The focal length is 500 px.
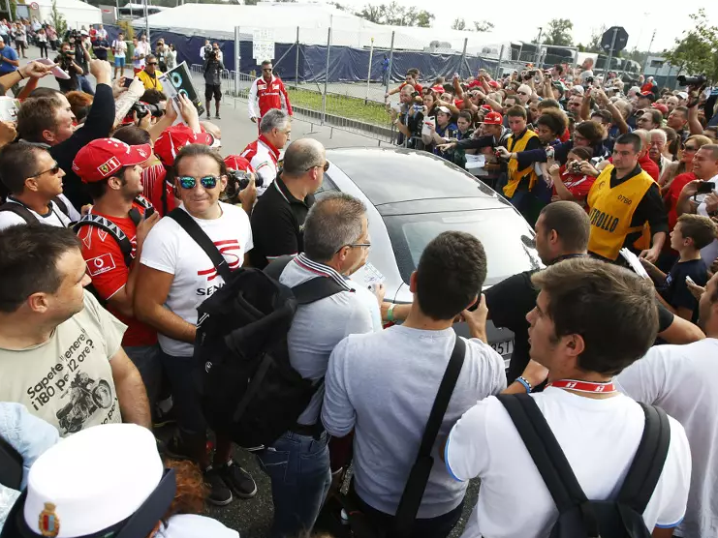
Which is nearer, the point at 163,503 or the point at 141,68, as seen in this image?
the point at 163,503

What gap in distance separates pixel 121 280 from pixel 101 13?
5400 centimetres

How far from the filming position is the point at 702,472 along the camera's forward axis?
2134 mm

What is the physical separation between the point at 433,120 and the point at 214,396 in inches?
323

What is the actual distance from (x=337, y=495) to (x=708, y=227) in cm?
300

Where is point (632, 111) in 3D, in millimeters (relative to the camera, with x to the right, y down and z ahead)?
(6111, -3549, 11799)

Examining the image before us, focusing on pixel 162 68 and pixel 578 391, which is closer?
pixel 578 391

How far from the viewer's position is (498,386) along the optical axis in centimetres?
202

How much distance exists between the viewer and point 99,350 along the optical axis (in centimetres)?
196

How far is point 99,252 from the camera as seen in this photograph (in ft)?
8.29

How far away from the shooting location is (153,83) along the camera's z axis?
373 inches

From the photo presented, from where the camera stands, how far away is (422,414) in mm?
1929

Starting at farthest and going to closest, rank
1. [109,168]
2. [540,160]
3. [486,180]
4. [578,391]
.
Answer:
[486,180] > [540,160] > [109,168] > [578,391]

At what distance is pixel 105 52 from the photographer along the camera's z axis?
14484 millimetres

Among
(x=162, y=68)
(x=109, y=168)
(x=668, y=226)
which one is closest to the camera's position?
(x=109, y=168)

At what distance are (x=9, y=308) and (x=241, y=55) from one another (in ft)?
91.2

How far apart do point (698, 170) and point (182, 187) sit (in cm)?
489

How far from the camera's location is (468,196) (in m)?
4.32

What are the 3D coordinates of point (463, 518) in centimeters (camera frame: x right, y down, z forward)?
(63, 153, 310)

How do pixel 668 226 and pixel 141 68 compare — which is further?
pixel 141 68

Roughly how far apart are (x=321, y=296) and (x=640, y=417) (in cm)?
116

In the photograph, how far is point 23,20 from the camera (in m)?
37.6

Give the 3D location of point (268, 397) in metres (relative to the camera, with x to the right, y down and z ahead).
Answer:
(-0.38, 0.53, 2.04)
